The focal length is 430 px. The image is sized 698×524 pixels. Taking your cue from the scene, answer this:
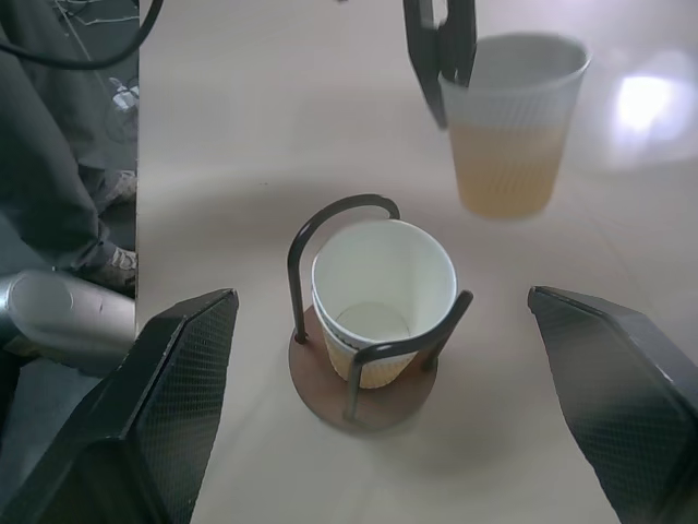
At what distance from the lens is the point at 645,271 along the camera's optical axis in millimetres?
357

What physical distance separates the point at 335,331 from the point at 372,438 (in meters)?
0.099

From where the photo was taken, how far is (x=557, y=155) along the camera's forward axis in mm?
233

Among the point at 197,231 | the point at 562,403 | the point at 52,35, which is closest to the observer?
the point at 562,403

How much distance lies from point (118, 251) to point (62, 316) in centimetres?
79.6

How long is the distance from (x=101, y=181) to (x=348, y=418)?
1.140 metres

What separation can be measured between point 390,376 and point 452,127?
0.151m

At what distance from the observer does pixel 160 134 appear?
16.59 inches

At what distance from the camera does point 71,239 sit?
3.373 ft

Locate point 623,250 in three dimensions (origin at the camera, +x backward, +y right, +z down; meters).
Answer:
(-0.368, 0.242, -0.010)

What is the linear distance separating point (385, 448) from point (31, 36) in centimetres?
105.6

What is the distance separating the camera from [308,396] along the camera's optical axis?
0.280 m

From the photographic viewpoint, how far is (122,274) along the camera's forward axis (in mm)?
1080

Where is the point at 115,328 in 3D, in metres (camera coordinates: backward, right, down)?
(-0.403, -0.215, 0.062)

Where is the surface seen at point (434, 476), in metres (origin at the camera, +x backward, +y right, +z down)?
(-0.262, 0.056, 0.131)

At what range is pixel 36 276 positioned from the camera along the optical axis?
1.253ft

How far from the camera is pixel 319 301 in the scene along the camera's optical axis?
218mm

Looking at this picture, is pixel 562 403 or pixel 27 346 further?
pixel 27 346

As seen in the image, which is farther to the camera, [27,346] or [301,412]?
[27,346]

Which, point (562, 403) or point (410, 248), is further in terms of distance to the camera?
point (410, 248)

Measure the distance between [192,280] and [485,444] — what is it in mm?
239

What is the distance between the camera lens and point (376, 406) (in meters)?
0.277

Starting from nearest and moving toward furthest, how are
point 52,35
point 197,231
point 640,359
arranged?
point 640,359 → point 197,231 → point 52,35
